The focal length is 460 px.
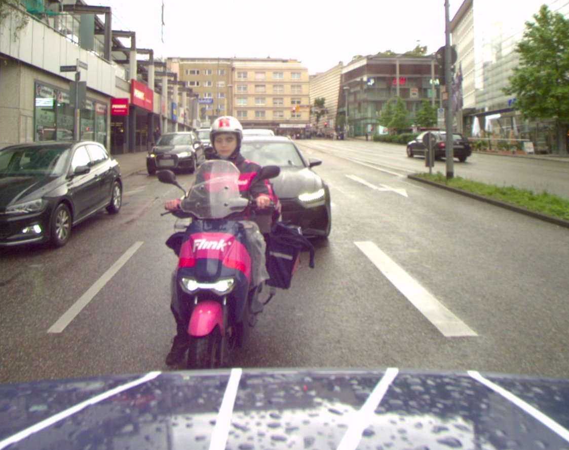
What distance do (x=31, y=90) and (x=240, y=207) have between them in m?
14.4

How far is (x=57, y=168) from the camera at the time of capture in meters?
8.34

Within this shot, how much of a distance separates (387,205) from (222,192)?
296 inches

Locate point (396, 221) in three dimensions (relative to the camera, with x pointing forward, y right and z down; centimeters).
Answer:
(862, 193, -12)

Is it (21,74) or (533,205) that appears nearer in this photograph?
(533,205)

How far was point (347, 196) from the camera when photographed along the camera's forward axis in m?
11.5

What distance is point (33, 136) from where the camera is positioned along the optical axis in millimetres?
14721

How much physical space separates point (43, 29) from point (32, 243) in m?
12.3

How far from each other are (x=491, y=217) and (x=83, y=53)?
16.6 metres

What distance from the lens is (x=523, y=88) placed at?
94.1 ft

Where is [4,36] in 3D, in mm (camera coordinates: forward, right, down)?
(12121, -8336, -5483)

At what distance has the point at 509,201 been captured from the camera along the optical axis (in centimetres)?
995

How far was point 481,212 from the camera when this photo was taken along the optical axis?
30.7ft

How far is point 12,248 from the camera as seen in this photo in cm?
547

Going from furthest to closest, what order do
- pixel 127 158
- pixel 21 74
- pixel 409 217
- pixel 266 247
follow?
pixel 127 158
pixel 21 74
pixel 409 217
pixel 266 247

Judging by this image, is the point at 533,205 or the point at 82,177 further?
the point at 533,205

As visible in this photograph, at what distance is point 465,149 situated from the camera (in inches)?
859

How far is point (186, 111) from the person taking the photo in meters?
43.9

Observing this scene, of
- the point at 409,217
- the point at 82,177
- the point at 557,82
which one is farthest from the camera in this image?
the point at 557,82

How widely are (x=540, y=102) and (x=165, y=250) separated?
1216 inches

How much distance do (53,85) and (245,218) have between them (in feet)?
52.3

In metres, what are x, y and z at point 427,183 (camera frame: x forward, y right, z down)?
(13.07, 3.81, -1.22)

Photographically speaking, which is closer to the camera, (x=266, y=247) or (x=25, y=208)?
(x=266, y=247)
